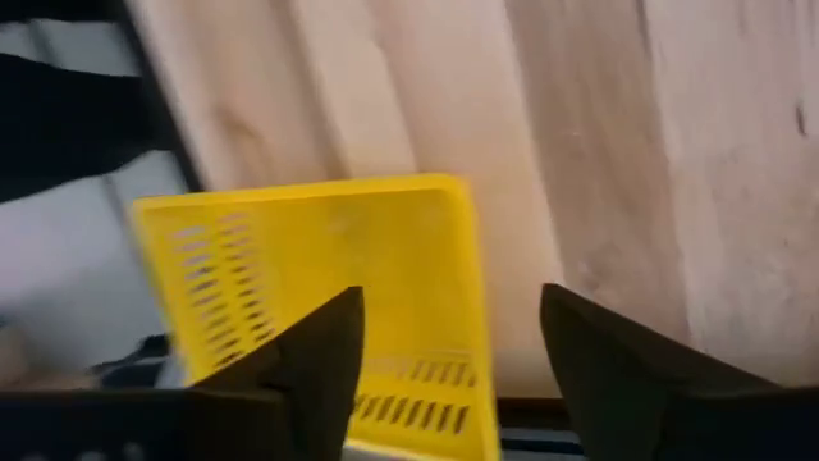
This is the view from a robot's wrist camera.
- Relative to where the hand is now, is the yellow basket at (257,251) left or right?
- Looks like left.
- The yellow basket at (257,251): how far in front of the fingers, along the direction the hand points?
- Around 0.122 metres to go.
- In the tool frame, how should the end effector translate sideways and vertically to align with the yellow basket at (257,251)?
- The gripper should go 0.103 metres left and 0.038 metres down.
